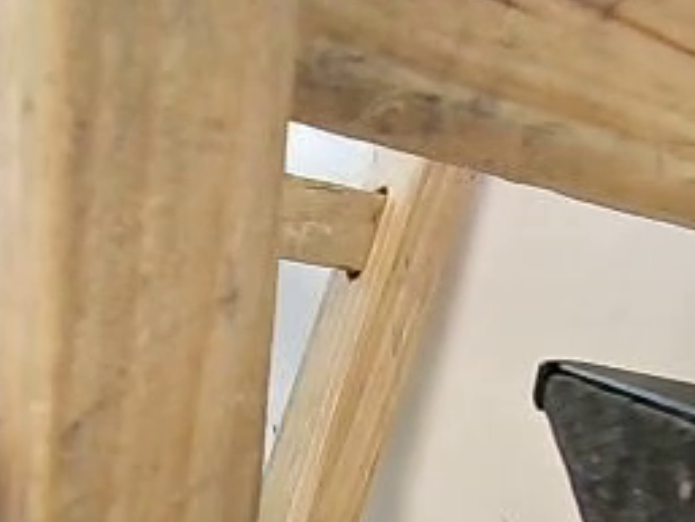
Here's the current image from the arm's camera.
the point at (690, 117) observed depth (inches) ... 3.8
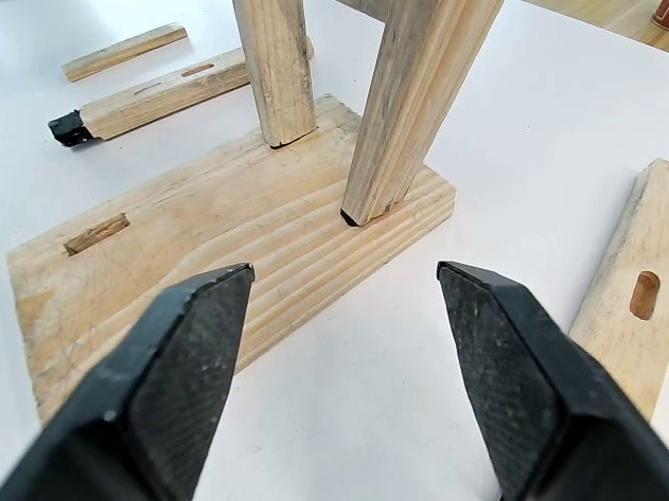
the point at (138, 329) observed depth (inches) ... 2.4
